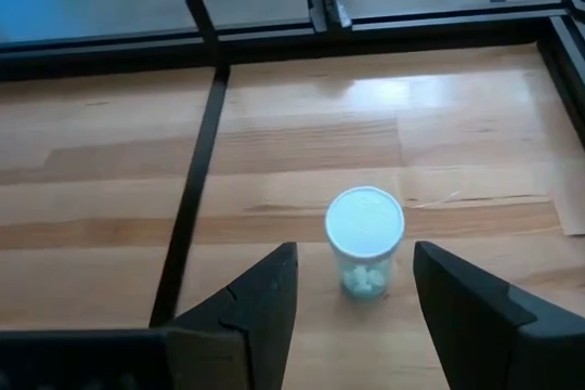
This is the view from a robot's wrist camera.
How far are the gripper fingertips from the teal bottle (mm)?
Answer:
6 millimeters.
